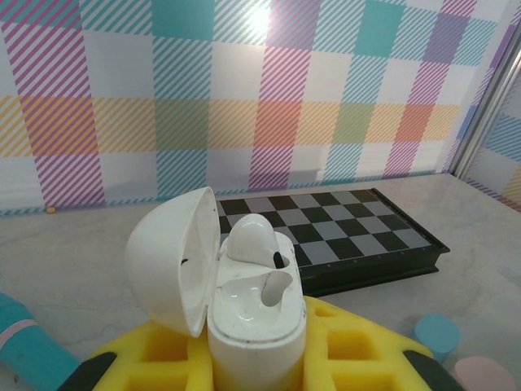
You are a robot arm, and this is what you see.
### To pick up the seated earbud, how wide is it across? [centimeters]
about 1.3 cm

